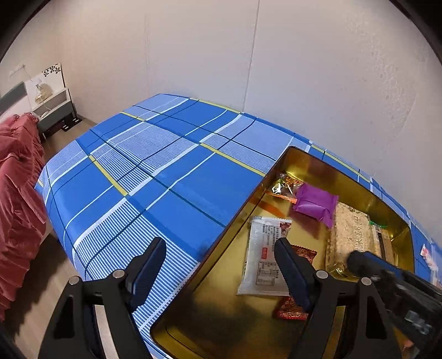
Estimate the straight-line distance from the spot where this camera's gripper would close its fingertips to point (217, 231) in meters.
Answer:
0.06

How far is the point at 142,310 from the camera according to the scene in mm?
123

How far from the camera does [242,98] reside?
0.40 meters

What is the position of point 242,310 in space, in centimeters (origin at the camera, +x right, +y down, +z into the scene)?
(2.3, 11.5, 13.4)

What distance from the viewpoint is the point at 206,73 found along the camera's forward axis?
39.1 centimetres

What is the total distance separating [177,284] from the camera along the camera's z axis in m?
0.15

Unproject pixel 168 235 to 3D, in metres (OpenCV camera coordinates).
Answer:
(-0.056, 0.049, 0.181)

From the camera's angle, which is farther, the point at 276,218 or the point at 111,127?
the point at 111,127

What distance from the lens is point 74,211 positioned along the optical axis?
182 mm

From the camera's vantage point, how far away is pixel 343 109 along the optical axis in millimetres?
265

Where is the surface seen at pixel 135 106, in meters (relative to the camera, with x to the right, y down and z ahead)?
(-0.251, -0.256, 0.420)

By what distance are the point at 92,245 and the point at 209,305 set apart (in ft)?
0.50

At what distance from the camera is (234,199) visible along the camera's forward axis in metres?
0.22

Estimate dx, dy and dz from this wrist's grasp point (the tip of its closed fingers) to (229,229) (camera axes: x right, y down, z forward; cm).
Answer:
(1.0, -0.3, 0.9)

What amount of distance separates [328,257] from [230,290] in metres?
0.12

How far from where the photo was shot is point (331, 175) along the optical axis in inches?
8.14

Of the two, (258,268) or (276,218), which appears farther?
(276,218)

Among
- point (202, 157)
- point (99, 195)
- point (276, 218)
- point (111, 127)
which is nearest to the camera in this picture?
point (276, 218)

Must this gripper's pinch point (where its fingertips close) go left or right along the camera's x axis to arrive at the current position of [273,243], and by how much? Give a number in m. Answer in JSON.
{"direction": "right", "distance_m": 0.057}

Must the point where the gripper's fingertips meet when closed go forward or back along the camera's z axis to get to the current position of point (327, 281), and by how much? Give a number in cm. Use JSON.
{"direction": "back", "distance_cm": 6.7}

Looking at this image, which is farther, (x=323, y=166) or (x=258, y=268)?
(x=323, y=166)

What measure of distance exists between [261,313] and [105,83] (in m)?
1.15

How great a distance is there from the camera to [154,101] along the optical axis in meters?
0.44

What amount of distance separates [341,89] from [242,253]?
373 millimetres

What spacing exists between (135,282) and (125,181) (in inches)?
7.93

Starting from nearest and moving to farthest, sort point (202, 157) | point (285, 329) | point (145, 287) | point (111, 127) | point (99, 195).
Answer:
point (145, 287) → point (285, 329) → point (99, 195) → point (202, 157) → point (111, 127)

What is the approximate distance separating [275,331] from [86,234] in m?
0.24
